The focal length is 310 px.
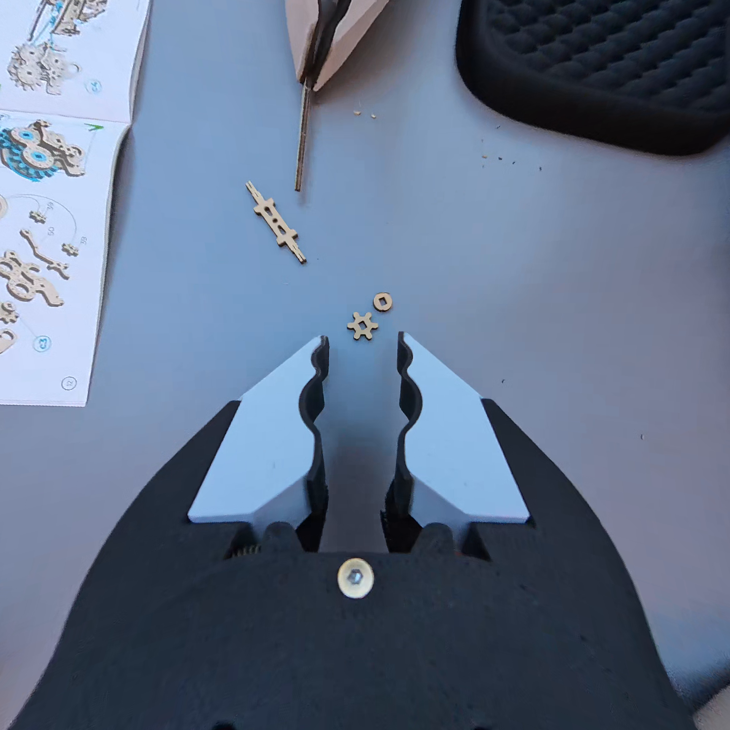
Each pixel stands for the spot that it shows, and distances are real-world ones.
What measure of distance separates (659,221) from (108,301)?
316 millimetres

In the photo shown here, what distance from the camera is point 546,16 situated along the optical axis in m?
0.182

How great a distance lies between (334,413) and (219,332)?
0.071 m

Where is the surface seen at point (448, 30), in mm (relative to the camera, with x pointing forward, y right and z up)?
(196, 54, 214)

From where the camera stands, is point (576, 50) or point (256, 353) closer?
point (256, 353)

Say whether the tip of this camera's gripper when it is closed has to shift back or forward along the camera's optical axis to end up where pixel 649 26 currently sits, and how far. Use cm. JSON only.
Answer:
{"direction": "forward", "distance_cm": 3.3}

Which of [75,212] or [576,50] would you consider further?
[576,50]

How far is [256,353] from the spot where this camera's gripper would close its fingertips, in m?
0.055

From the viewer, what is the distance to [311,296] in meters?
0.162

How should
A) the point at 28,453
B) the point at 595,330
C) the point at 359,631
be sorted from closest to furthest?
1. the point at 359,631
2. the point at 28,453
3. the point at 595,330

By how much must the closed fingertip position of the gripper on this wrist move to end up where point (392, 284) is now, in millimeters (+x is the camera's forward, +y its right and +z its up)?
(14, 15, 30)

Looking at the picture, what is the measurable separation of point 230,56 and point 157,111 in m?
0.055

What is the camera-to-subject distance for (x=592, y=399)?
16.7cm

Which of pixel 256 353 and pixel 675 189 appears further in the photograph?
pixel 675 189

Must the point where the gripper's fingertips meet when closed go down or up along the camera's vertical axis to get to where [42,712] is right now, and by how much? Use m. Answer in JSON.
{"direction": "down", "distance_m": 0.061}

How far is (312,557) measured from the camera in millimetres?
53

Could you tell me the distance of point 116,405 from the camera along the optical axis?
145 millimetres

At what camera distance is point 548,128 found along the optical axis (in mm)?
191

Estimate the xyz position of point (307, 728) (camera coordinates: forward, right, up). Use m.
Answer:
(0.037, -0.007, -0.044)

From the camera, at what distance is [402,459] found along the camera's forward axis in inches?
2.95

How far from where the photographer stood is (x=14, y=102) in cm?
16.0

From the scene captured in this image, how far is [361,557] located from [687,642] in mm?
215

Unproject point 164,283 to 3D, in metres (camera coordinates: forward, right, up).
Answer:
(0.156, -0.102, 0.041)

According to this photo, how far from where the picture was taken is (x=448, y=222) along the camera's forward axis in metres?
0.176

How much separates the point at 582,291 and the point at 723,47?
0.181 m

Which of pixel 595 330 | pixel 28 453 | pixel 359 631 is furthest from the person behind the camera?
pixel 595 330

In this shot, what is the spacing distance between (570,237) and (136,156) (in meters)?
0.248
